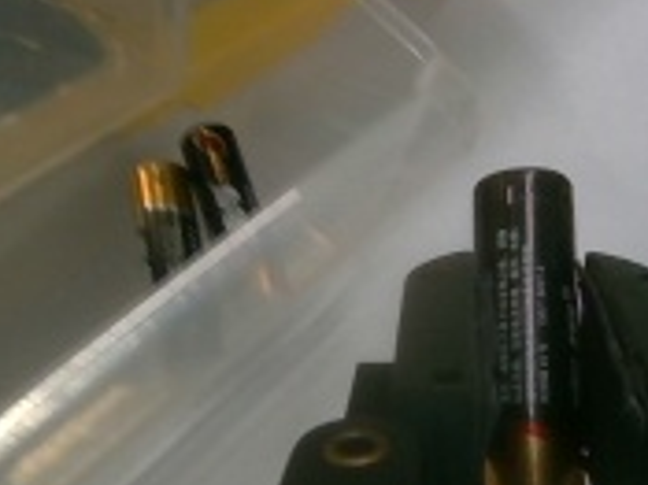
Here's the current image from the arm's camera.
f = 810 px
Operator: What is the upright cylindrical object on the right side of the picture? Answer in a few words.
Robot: A black and copper battery
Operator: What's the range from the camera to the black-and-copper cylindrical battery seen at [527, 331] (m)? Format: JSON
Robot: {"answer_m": 0.097}
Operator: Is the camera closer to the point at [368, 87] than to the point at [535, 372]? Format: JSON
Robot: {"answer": false}
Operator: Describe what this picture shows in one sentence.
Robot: A dark gripper at the lower right holds a black and copper battery, while two more batteries sit by a clear plastic container on the left.
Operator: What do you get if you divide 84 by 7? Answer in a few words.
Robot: It is 12
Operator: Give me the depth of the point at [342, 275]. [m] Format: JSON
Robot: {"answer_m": 0.238}
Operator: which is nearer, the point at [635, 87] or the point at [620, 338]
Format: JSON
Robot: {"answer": "point at [620, 338]"}
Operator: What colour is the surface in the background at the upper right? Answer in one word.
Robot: White
